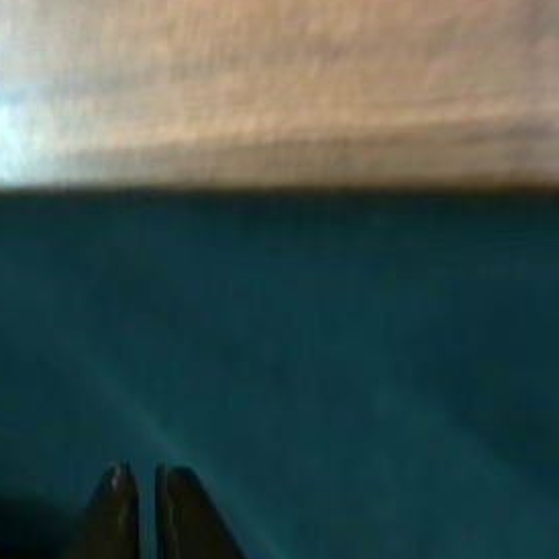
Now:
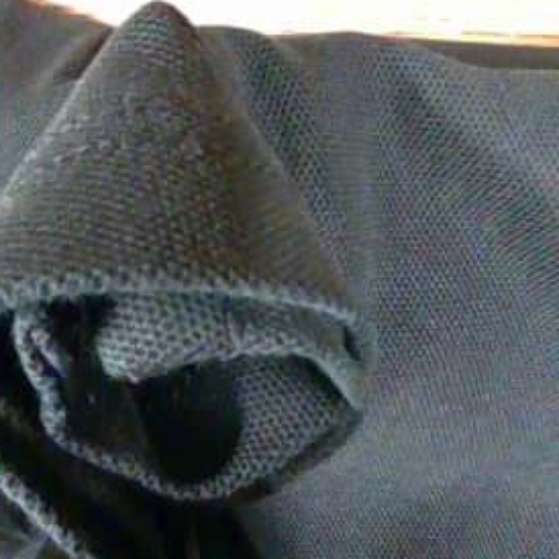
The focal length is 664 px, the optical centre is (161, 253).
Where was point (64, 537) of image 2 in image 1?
moved
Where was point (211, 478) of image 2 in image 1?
moved
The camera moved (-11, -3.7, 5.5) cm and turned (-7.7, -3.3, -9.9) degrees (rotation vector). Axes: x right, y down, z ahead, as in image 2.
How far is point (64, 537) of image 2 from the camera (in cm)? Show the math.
Same point in image 1: it moved, so can't triangulate
Depth ≈ 6.7 cm
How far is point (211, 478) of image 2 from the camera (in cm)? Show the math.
Same point in image 1: it moved, so can't triangulate
Depth ≈ 8.4 cm
